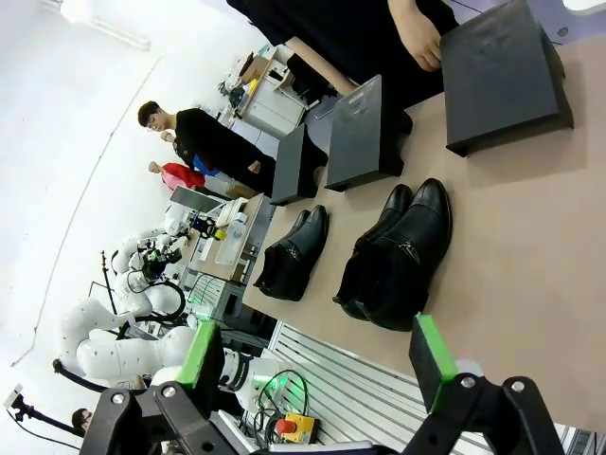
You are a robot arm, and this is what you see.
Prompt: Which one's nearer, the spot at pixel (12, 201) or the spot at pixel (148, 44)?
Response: spot at pixel (12, 201)

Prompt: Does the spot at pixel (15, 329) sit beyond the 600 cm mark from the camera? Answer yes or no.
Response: No

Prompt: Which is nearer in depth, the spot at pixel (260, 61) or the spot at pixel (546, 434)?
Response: spot at pixel (546, 434)

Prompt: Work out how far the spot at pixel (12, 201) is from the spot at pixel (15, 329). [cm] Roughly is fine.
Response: 182

